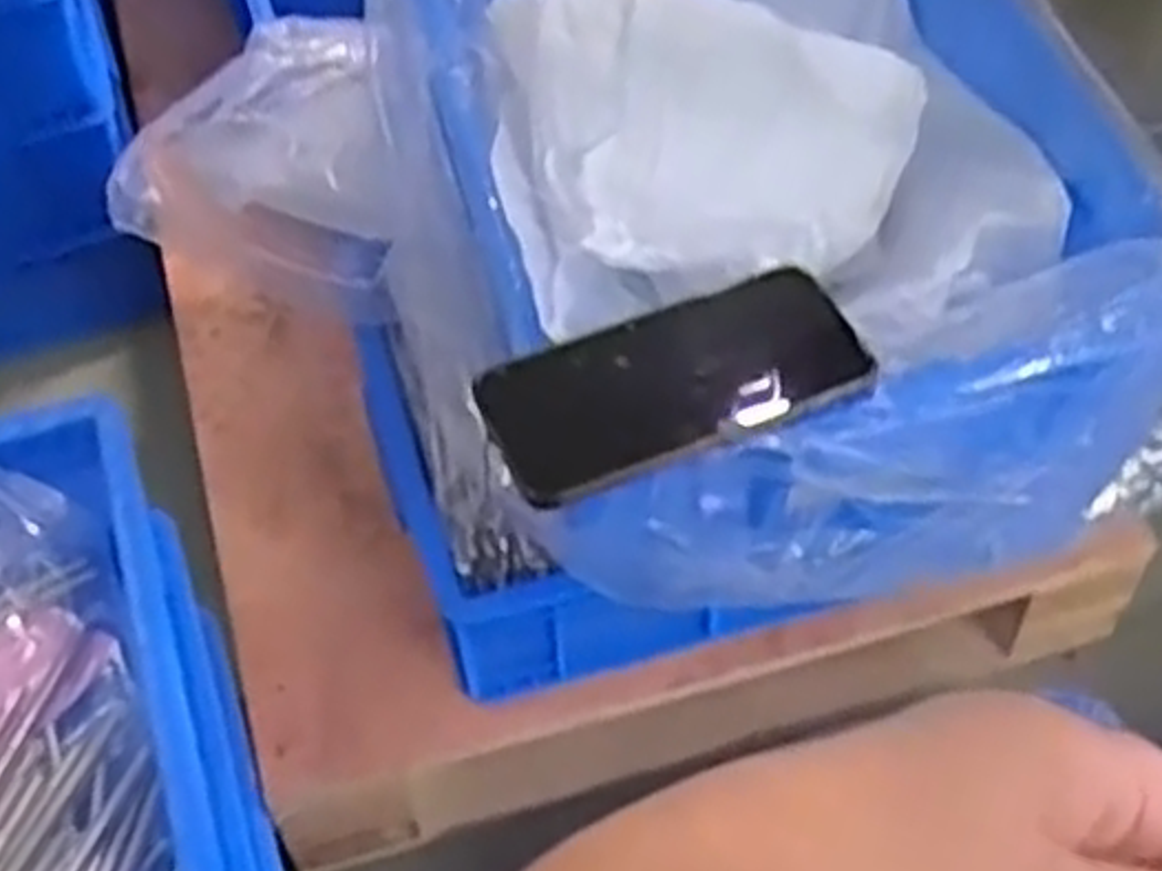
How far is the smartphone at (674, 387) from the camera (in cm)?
59.6
